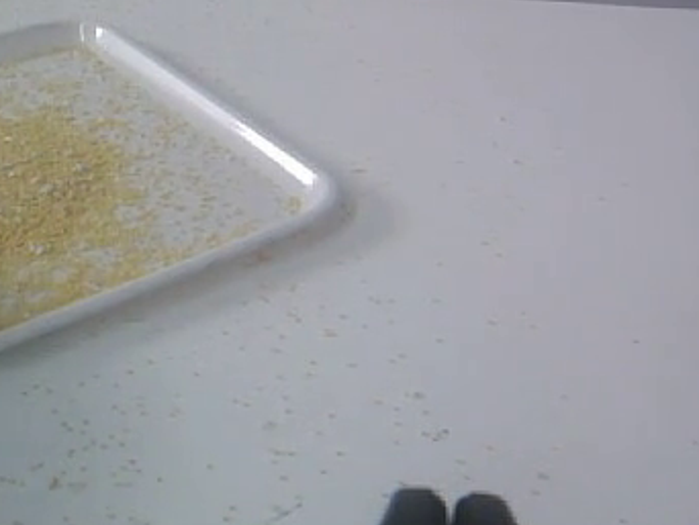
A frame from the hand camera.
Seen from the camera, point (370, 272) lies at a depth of 17 inches.
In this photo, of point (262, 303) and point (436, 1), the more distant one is point (436, 1).
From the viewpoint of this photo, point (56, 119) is 21 inches away.
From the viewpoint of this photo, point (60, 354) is 15 inches away.
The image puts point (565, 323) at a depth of 16 inches.
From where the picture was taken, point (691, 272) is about 17 inches away.
